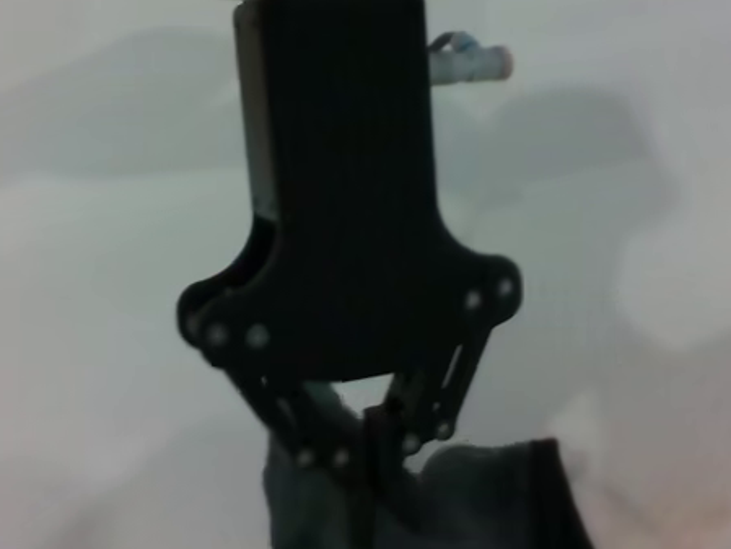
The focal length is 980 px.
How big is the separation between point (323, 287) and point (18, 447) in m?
0.180

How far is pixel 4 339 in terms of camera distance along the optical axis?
37.5 cm

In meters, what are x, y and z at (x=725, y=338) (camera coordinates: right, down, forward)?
(0.126, 0.022, 0.356)

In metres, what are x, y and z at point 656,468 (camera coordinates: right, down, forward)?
(0.092, 0.061, 0.322)

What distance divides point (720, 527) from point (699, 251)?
11.8 centimetres

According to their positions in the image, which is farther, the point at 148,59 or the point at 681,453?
the point at 148,59

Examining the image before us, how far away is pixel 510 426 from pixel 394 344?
0.423ft

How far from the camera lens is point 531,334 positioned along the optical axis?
36.2 centimetres

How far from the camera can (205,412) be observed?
1.134 ft

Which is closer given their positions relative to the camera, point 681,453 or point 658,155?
point 681,453

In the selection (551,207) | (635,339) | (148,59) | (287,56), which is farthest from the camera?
(148,59)

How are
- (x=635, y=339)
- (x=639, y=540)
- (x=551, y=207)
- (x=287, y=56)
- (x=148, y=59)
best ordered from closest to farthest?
(x=287, y=56), (x=639, y=540), (x=635, y=339), (x=551, y=207), (x=148, y=59)

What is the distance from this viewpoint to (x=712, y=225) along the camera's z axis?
39.5 cm

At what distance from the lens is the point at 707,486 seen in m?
0.317

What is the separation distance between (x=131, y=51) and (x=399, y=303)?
344mm

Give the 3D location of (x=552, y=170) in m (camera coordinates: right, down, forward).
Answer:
(0.080, -0.045, 0.423)

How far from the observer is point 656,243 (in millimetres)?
390

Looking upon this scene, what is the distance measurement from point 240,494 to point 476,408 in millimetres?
85

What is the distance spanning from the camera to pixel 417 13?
203mm

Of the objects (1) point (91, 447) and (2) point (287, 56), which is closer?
(2) point (287, 56)

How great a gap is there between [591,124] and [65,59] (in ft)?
0.883

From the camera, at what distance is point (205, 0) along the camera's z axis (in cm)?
54.0

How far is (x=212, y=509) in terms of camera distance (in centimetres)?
31.9
